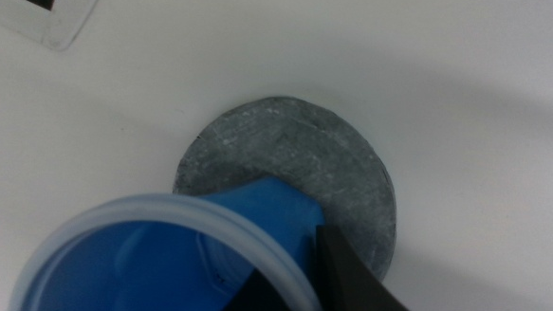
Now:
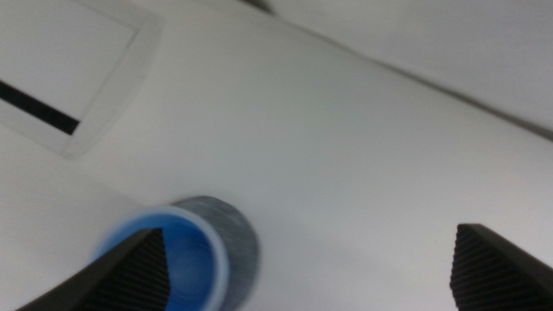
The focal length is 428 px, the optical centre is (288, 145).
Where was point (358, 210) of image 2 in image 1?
out of view
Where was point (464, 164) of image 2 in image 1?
out of view
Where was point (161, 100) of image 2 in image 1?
out of view
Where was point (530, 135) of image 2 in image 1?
out of view
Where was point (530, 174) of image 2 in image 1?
out of view
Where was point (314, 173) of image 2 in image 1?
[502, 22]
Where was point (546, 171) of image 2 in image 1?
out of view
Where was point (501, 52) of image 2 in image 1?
out of view
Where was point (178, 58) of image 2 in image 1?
out of view
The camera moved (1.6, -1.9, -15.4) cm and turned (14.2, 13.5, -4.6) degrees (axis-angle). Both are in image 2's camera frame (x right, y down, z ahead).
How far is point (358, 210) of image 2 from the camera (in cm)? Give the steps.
In image 1: out of view, so can't triangulate
Depth ≈ 30.0 cm
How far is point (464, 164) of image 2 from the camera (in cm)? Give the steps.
In image 1: out of view, so can't triangulate
Depth ≈ 30.4 cm
